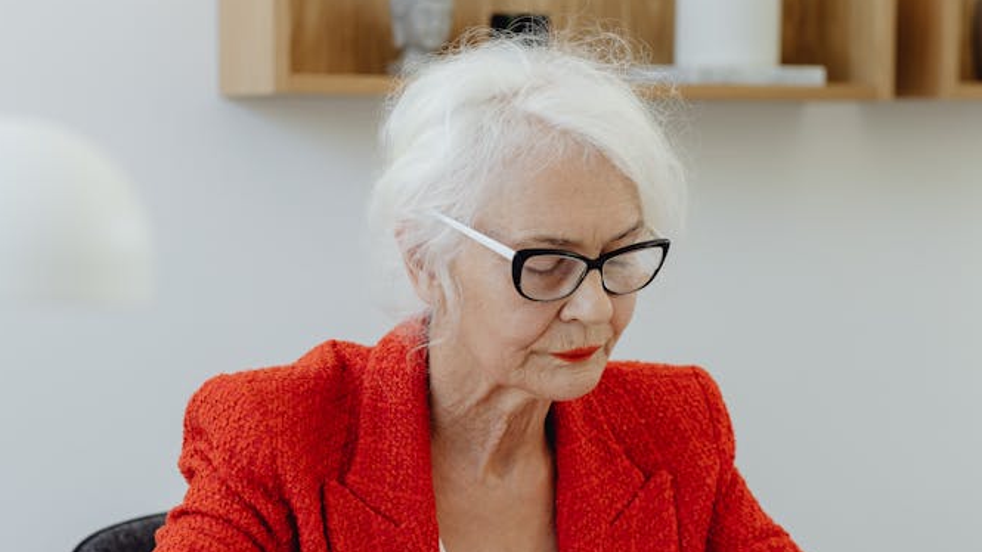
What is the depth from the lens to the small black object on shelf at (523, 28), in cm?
279.3
